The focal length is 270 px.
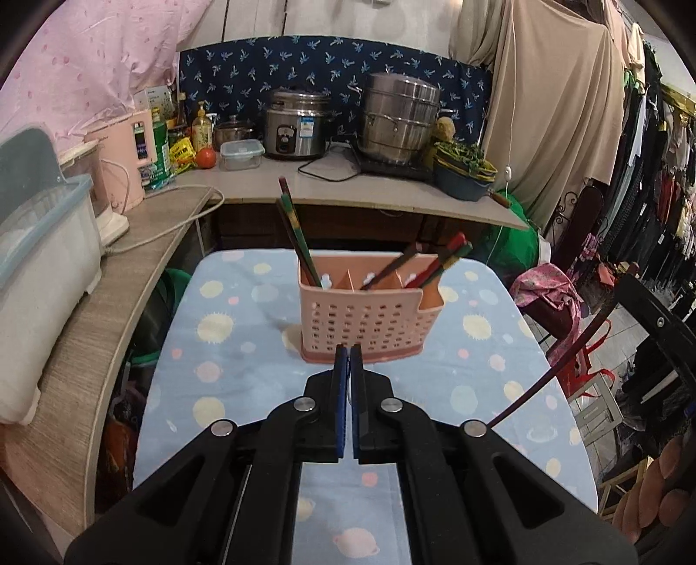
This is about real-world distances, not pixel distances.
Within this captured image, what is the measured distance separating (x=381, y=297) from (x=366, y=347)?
0.328 feet

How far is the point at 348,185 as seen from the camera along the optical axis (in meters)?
0.780

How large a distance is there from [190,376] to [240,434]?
1.084 feet

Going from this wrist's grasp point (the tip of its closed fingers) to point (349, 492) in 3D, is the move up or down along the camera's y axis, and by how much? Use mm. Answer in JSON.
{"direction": "down", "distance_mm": 209}

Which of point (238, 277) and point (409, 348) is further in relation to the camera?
point (238, 277)

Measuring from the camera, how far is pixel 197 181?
70.5cm

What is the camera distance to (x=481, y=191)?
0.828 metres

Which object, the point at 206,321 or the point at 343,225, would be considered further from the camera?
the point at 343,225

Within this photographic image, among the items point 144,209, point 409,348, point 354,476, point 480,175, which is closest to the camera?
point 354,476

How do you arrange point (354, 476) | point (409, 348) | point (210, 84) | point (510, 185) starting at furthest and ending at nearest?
1. point (510, 185)
2. point (210, 84)
3. point (409, 348)
4. point (354, 476)

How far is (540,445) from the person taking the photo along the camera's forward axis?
277 millimetres

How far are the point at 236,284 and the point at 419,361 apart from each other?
346 millimetres

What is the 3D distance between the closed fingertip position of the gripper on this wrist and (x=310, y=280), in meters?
0.199

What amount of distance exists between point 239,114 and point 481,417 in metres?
1.361

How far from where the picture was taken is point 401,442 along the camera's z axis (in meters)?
0.063

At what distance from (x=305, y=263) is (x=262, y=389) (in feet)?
0.591

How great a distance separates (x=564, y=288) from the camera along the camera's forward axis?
0.938 meters

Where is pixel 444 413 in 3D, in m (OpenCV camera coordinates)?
(0.133, 0.184, 0.324)

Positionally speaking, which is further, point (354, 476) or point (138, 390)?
point (138, 390)

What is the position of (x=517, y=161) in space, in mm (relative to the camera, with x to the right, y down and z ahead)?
(859, -617, 1066)

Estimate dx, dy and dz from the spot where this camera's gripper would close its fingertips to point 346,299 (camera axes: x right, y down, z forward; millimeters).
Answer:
(-2, -16, 159)

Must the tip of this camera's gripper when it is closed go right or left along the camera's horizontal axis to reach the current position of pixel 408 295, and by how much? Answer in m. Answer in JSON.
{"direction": "right", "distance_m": 0.066}

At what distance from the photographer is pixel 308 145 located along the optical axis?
2.834ft

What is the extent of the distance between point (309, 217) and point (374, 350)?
56.3cm

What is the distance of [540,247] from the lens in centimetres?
104.0

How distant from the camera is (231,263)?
0.509 m

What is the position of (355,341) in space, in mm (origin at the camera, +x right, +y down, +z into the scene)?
(8, 78, 344)
